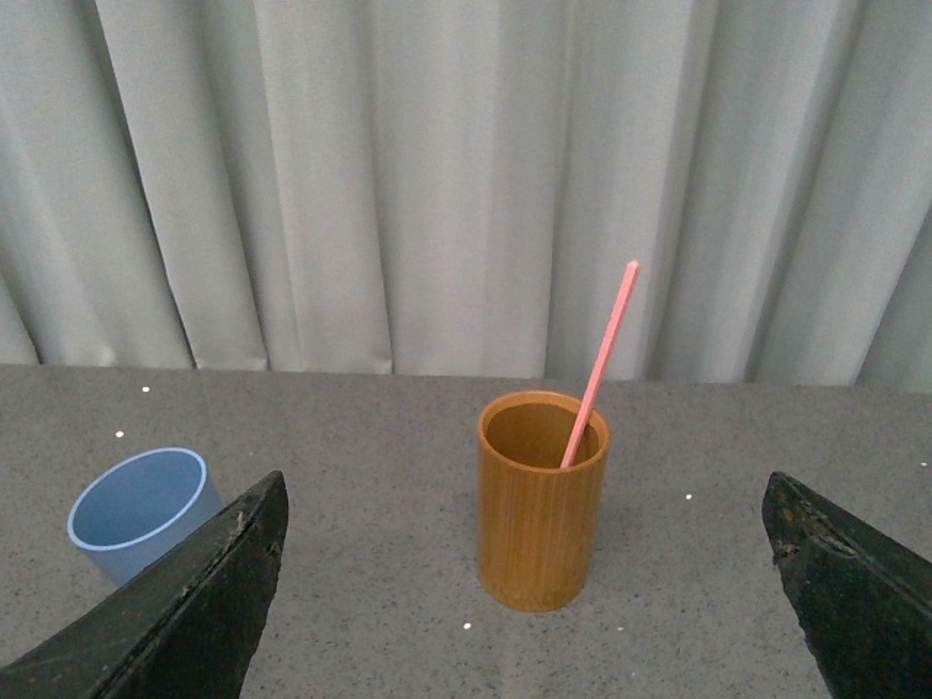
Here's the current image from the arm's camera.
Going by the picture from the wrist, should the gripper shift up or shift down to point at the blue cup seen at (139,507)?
down
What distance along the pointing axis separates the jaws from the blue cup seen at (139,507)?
about 0.201 m
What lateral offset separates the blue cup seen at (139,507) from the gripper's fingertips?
left by 0.224 m
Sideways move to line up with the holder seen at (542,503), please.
right by 0.036 m
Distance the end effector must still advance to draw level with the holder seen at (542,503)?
about 0.178 m
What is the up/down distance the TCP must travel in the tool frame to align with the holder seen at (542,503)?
down by 0.177 m
